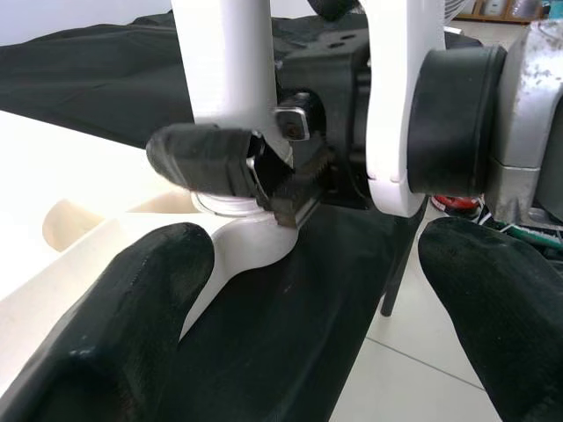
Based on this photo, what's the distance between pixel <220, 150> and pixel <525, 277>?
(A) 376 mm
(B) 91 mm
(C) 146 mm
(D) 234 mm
(B) 91 mm
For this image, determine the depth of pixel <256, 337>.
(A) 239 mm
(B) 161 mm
(B) 161 mm
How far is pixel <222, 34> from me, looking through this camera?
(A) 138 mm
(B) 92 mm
(A) 138 mm
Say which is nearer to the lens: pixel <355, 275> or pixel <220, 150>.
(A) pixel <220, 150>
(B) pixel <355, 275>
(A) pixel <220, 150>
